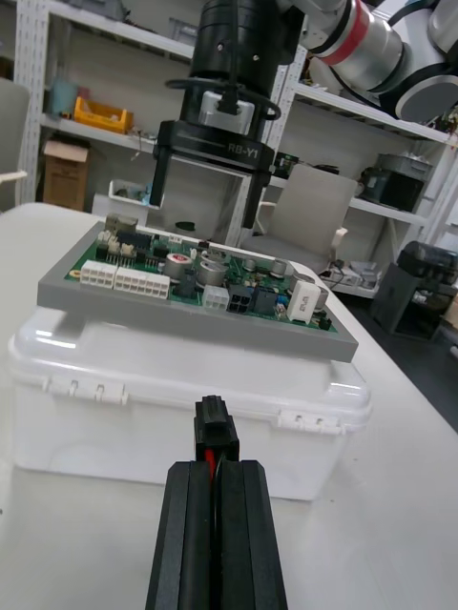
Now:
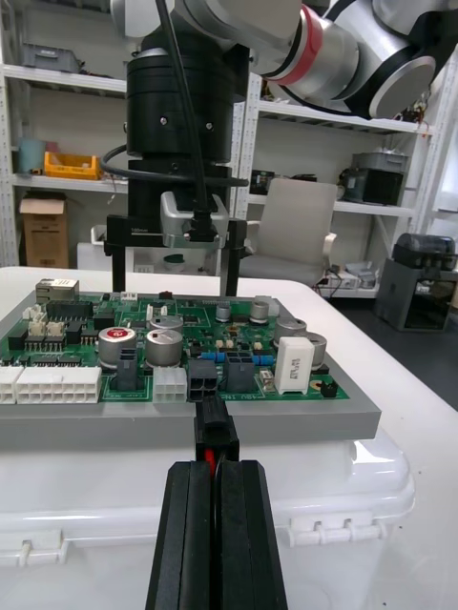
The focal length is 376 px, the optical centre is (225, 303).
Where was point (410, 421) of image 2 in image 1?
[380, 392]
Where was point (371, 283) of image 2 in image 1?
[372, 284]
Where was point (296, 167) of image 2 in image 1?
[321, 156]
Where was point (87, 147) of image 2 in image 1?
[119, 100]
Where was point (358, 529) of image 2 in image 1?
[326, 426]
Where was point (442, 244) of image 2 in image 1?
[447, 258]
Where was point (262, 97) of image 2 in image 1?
[301, 80]
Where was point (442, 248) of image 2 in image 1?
[446, 262]
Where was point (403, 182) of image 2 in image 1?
[422, 190]
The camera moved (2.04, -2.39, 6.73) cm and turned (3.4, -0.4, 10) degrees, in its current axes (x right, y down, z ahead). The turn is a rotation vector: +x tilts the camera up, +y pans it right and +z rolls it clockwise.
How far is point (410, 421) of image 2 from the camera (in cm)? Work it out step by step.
Same point in image 1: (380, 392)
Lens distortion: small
With the camera's turn undone = (380, 392) rotated by (-3.4, 0.4, -10) degrees = (401, 387)
Shift in y = 387 - 421 = -34 px
Pixels from centre = 387 - 303 = 84 px
Depth = (focal length * move down - pixels from centre * move ahead) / shift = (376 * (-2.39) - 84 * 6.73) / (-34) = (-898.64 - 565.32) / (-34) = -1463.96 / (-34) = 43.1 cm
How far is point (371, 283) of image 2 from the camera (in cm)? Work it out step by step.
Same point in image 1: (372, 284)
Lens distortion: small
With the camera's turn undone = (372, 284) rotated by (-3.4, 0.4, -10) degrees = (371, 281)
Shift in y = 281 - 283 = -2 px, too small to triangulate
Depth by eye ~ 299.7 cm
